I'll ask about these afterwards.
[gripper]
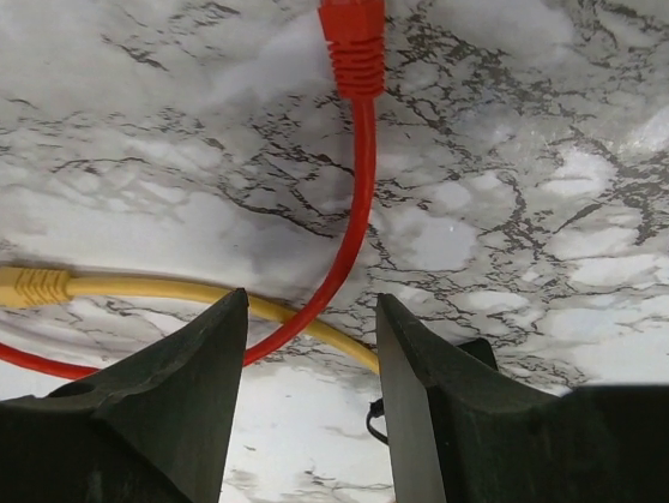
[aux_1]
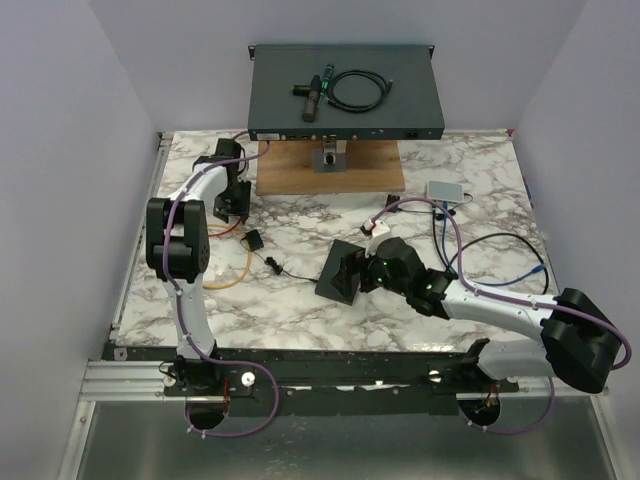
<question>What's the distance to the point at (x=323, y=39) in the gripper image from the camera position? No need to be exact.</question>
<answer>12 centimetres</answer>
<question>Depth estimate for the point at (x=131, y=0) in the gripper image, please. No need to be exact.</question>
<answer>11 centimetres</answer>
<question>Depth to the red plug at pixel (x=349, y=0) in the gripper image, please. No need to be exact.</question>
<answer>10 centimetres</answer>
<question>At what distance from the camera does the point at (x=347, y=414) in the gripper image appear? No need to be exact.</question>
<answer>20 centimetres</answer>
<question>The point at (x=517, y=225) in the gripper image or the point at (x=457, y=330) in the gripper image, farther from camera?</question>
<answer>The point at (x=457, y=330) in the gripper image</answer>
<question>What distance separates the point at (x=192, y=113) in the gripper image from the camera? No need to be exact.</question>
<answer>13 centimetres</answer>
